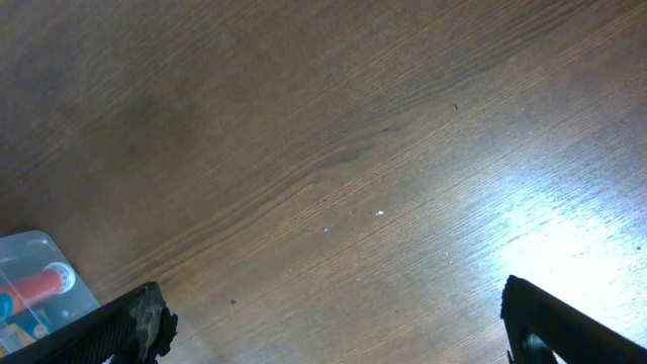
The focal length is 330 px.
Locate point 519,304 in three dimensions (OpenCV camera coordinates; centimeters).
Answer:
(5.0, 3.1, 8.2)

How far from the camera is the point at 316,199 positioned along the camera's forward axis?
0.33 metres

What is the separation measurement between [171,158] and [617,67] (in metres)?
0.43

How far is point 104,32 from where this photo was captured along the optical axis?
321 mm

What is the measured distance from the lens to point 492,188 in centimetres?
31.5

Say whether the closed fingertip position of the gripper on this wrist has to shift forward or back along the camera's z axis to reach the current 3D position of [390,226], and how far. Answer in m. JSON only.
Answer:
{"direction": "forward", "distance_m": 0.231}

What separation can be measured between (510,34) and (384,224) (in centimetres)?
21.0

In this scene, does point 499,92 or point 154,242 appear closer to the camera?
point 499,92

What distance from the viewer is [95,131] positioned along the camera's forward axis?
0.34 m

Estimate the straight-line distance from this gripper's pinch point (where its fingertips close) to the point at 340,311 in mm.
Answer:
267

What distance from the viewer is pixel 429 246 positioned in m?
0.33

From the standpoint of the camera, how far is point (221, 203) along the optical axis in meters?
0.34

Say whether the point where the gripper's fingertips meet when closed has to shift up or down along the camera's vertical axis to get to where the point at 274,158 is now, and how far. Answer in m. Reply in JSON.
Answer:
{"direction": "up", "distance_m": 0.057}

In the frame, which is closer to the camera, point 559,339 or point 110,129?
point 559,339

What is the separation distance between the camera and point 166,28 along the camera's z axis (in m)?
0.32

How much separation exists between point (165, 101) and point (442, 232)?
0.998 ft

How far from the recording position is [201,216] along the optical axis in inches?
13.31

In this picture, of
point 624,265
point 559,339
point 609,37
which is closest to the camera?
point 559,339

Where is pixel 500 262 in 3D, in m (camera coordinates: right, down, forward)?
(0.179, 0.081, 0.324)

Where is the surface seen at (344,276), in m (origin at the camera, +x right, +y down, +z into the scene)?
(0.024, 0.098, 0.336)

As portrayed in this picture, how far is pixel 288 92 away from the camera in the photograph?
1.037 ft

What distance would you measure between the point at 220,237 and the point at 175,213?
0.05 meters

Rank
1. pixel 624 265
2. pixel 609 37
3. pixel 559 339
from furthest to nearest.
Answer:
1. pixel 624 265
2. pixel 609 37
3. pixel 559 339

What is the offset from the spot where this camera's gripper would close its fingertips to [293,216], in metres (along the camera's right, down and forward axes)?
(-0.027, 0.002, 0.236)

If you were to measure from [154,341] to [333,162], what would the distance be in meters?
0.25

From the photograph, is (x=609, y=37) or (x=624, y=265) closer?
(x=609, y=37)

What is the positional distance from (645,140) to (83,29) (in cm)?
54.7
